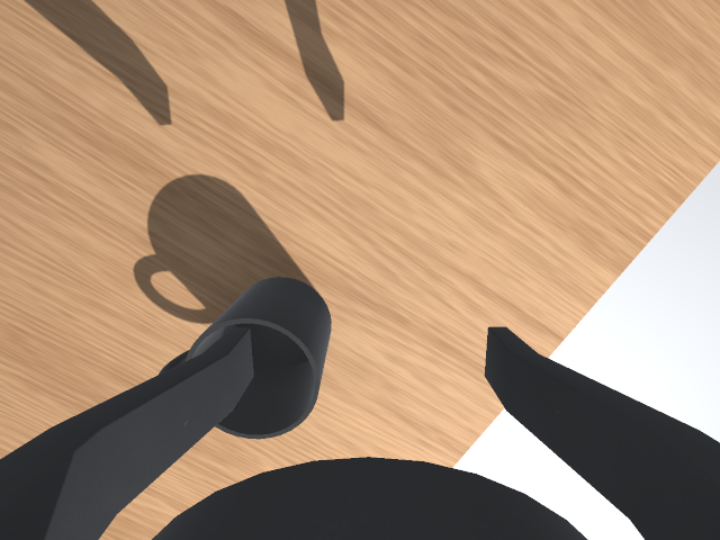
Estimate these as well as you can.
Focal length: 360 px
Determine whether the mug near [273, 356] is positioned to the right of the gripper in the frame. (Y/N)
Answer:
N.
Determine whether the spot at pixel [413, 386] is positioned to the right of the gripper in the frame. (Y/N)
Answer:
Y.
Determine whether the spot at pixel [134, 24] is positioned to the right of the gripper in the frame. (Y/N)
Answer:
N.
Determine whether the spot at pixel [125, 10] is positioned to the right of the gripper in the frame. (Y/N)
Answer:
N.
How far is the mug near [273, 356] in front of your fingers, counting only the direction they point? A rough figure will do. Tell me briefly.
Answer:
13 cm from the fingertips.
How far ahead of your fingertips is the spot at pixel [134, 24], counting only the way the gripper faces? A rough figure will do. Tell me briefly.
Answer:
Approx. 12 cm.
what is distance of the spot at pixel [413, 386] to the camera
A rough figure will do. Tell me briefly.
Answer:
I'd estimate 31 cm.
